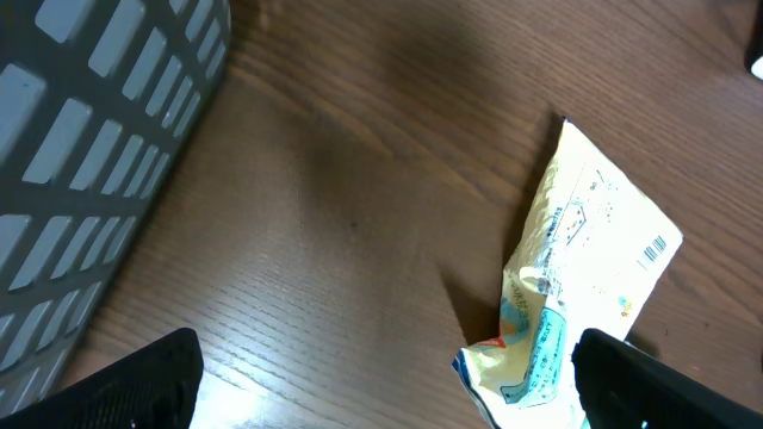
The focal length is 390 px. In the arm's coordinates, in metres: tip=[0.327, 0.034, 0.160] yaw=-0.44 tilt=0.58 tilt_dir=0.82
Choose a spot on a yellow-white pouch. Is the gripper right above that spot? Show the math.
Yellow-white pouch: pixel (600, 243)
Where the gripper would land: (333, 286)
Offset right in the picture ≈ 0.167 m
Offset up in the picture ≈ 0.031 m
Picture right, in the arm's axes = (cos(yaw), sin(yaw)) = (cos(-0.44), sin(-0.44)) = (0.905, -0.426)
Picture up, in the arm's axes = (-sin(yaw), cos(yaw)) = (0.426, 0.905)
Move = offset right × picture right + offset up × picture up = 0.167 × (0.905, -0.426) + 0.031 × (0.426, 0.905) = (0.164, -0.043) m
New position = tip + move = (0.327, 0.034) + (0.164, -0.043) = (0.491, -0.009) m
Distance to move = √(0.164² + (-0.043)²) = 0.170 m
Lined up (within 0.02 m)? 0.170 ≥ 0.02, so no
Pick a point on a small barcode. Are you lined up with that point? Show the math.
Small barcode: pixel (656, 248)
Where the gripper would land: (333, 286)
Offset right in the picture ≈ 0.216 m
Offset up in the picture ≈ 0.029 m
Picture right, in the arm's axes = (cos(yaw), sin(yaw)) = (cos(-0.44), sin(-0.44)) = (0.905, -0.426)
Picture up, in the arm's axes = (-sin(yaw), cos(yaw)) = (0.426, 0.905)
Move = offset right × picture right + offset up × picture up = 0.216 × (0.905, -0.426) + 0.029 × (0.426, 0.905) = (0.208, -0.066) m
New position = tip + move = (0.327, 0.034) + (0.208, -0.066) = (0.535, -0.032) m
Distance to move = √(0.208² + (-0.066)²) = 0.218 m
Lined up (within 0.02 m)? 0.218 ≥ 0.02, so no
